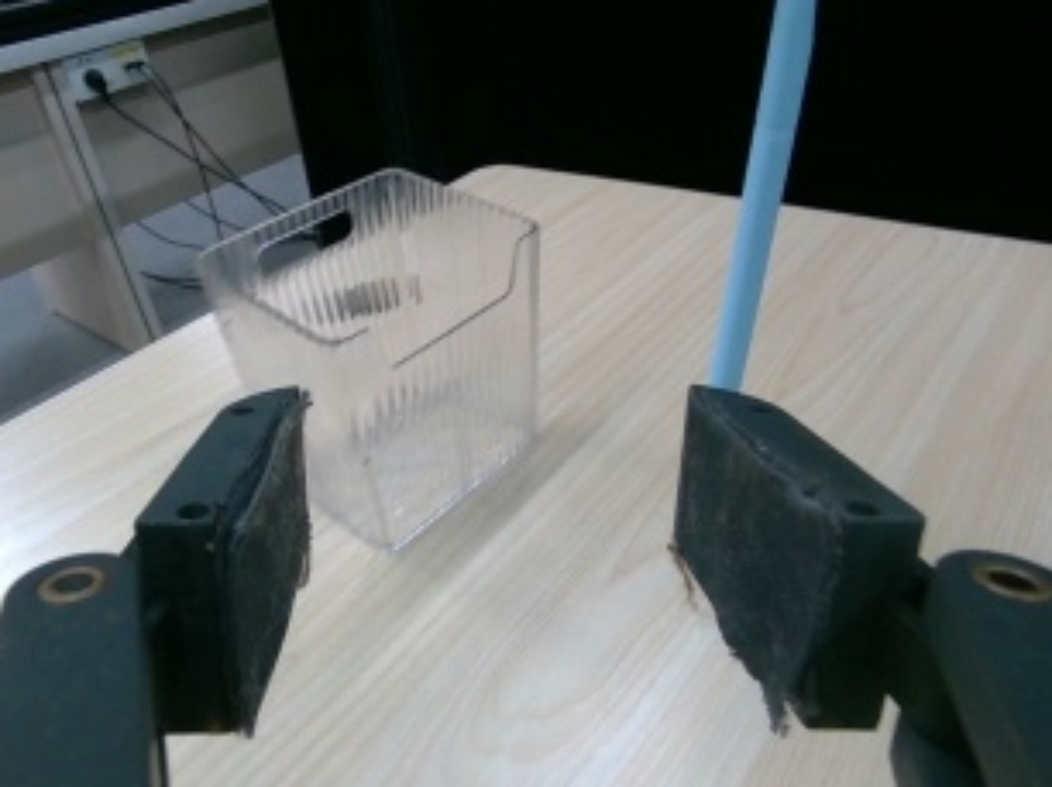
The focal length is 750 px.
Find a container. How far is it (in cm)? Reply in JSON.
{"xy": [373, 293], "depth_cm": 35.3}
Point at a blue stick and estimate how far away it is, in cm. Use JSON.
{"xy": [792, 22], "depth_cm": 14.9}
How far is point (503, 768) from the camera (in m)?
0.227
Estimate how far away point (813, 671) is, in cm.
7.3
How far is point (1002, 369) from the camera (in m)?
0.352
